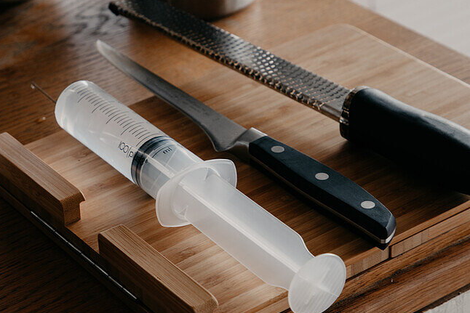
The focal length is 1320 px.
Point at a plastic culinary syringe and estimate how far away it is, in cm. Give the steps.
Pixel: (199, 195)
Endpoints: (62, 92), (334, 298)
Size in pixels = √((334 − 62)² + (298 − 92)²) = 341 px
Actual size ≈ 21.6 cm
Distance = focal length × actual size / size in pixels = 1320 × 21.6 / 341 = 83.6 cm
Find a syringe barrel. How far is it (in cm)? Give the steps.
Pixel: (121, 136)
Endpoints: (60, 95), (177, 173)
Size in pixels = √((177 − 60)² + (173 − 95)²) = 141 px
Actual size ≈ 9.7 cm
Distance = focal length × actual size / size in pixels = 1320 × 9.7 / 141 = 90.8 cm
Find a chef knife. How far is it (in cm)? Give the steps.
Pixel: (269, 155)
Endpoints: (96, 47), (393, 229)
Size in pixels = √((393 − 96)² + (229 − 47)²) = 348 px
Actual size ≈ 23.0 cm
Distance = focal length × actual size / size in pixels = 1320 × 23.0 / 348 = 87.2 cm
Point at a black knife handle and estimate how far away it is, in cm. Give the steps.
Pixel: (325, 188)
Endpoints: (249, 142), (392, 232)
Size in pixels = √((392 − 249)² + (232 − 142)²) = 169 px
Actual size ≈ 10.8 cm
Distance = focal length × actual size / size in pixels = 1320 × 10.8 / 169 = 84.4 cm
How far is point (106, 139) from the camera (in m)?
0.909
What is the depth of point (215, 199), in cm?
83.4
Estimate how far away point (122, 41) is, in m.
1.146
